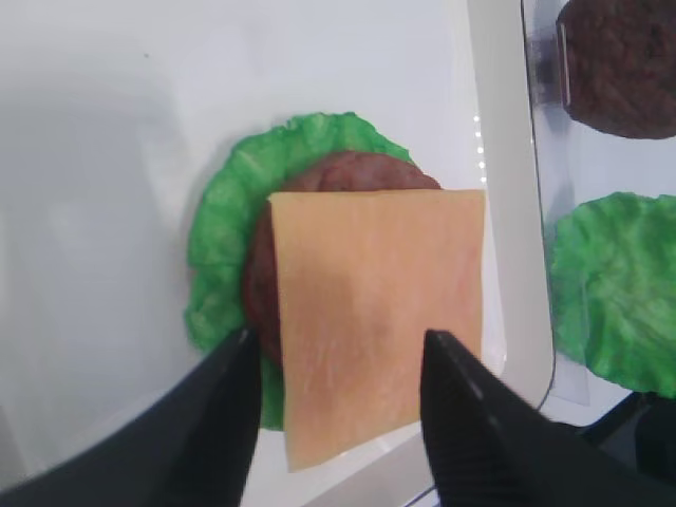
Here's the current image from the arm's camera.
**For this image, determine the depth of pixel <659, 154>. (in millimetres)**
About 393 mm from the camera.

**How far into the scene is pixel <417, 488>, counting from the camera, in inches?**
Approximately 9.3 in.

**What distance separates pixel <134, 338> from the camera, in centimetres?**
About 17.8 cm.

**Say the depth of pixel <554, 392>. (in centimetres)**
Approximately 31.7 cm.

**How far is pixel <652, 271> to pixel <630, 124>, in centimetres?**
About 8.2 cm, straight-line.

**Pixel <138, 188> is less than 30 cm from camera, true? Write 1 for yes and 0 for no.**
1

